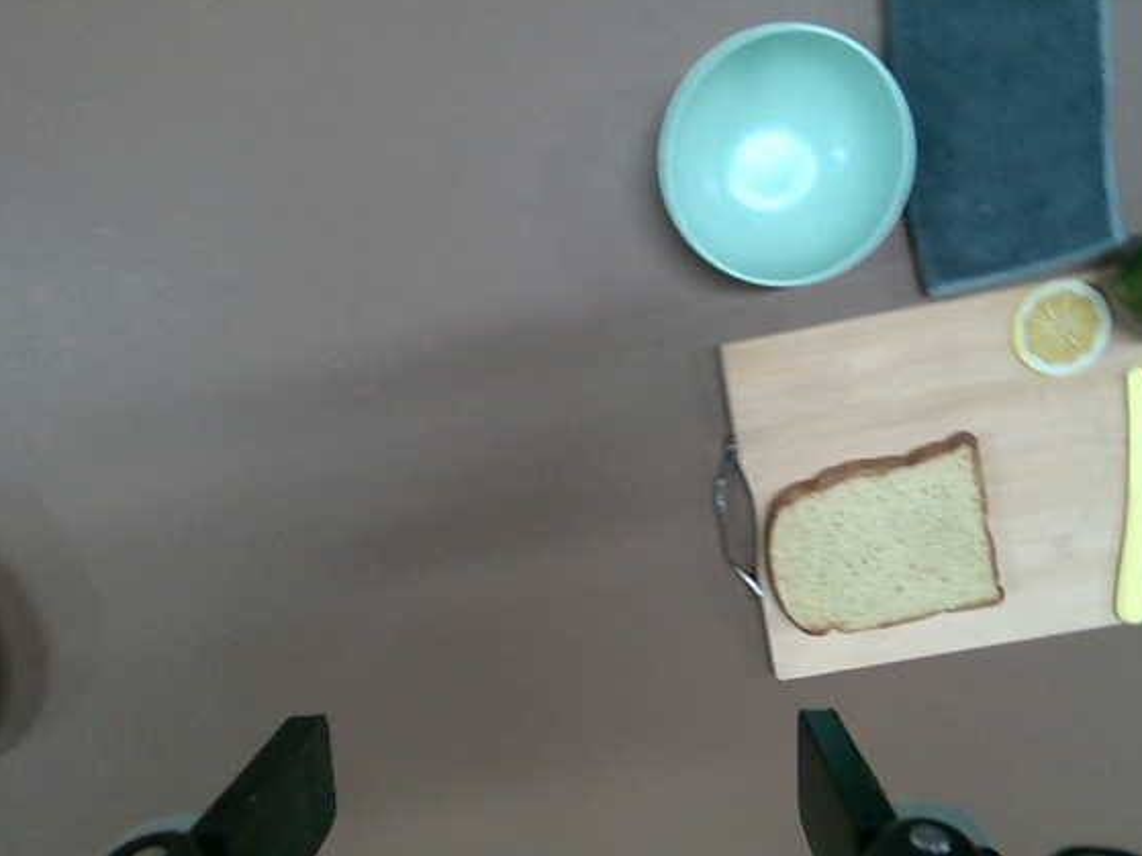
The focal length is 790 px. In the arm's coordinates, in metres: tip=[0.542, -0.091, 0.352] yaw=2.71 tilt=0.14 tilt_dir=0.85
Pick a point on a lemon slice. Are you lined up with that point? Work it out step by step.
Lemon slice: at (1061, 319)
Going straight down, the gripper lands at: (618, 394)
Error right in the image: about 0.269 m
Error up in the image: about 0.046 m
Image right, in the arm's axes = (cos(yaw), sin(yaw)) = (cos(2.71), sin(2.71)) = (-0.908, 0.418)
Image up, in the arm's axes = (-sin(yaw), cos(yaw)) = (-0.418, -0.908)
Move = error right * image right + error up * image up = 0.269 * (-0.908, 0.418) + 0.046 * (-0.418, -0.908) = (-0.263, 0.071) m
Goal = tip + move = (0.542, -0.091) + (-0.263, 0.071) = (0.279, -0.020) m
Distance to move = sqrt((-0.263)^2 + 0.071^2) = 0.272 m
Lined up (within 0.02 m)? 0.272 >= 0.02, so no
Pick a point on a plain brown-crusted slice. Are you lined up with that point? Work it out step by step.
Plain brown-crusted slice: at (875, 544)
Going straight down, the gripper lands at: (618, 394)
Error right in the image: about 0.162 m
Error up in the image: about -0.094 m
Image right, in the arm's axes = (cos(yaw), sin(yaw)) = (cos(2.71), sin(2.71)) = (-0.908, 0.418)
Image up, in the arm's axes = (-sin(yaw), cos(yaw)) = (-0.418, -0.908)
Move = error right * image right + error up * image up = 0.162 * (-0.908, 0.418) + (-0.094) * (-0.418, -0.908) = (-0.108, 0.153) m
Goal = tip + move = (0.542, -0.091) + (-0.108, 0.153) = (0.434, 0.062) m
Distance to move = sqrt((-0.108)^2 + 0.153^2) = 0.187 m
Lined up (within 0.02 m)? 0.187 >= 0.02, so no
